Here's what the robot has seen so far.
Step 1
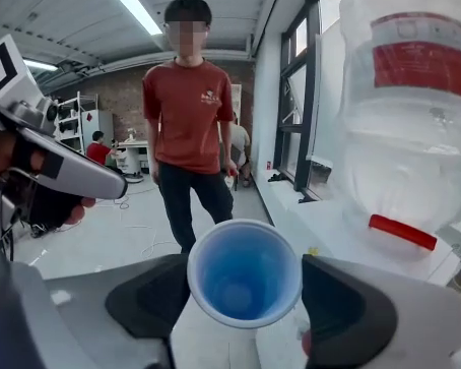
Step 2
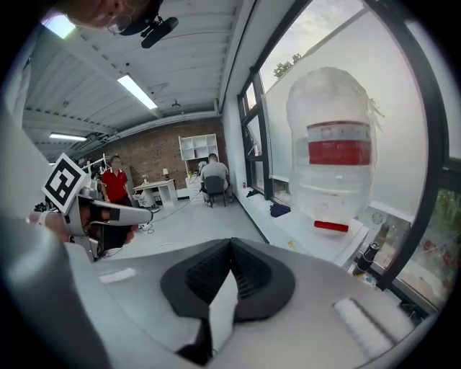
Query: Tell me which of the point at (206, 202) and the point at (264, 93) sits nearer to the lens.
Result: Pretty sure it's the point at (264, 93).
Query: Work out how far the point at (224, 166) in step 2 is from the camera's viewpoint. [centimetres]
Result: Maybe 238.4 centimetres.
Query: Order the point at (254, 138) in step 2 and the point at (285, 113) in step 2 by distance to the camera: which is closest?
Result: The point at (285, 113) in step 2 is closer to the camera.
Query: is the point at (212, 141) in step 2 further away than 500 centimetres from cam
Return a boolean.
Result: False
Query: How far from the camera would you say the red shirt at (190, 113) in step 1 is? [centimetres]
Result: The red shirt at (190, 113) in step 1 sits about 67.7 centimetres away.
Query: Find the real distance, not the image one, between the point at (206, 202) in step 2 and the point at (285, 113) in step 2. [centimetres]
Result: Just about 257.9 centimetres.
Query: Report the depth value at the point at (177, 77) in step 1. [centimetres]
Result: Roughly 61.4 centimetres from the viewpoint.
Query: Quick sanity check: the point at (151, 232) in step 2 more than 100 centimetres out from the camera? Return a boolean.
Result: True
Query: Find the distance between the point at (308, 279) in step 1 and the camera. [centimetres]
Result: Maybe 7.2 centimetres.
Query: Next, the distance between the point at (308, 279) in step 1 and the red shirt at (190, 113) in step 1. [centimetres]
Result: Just about 75.7 centimetres.
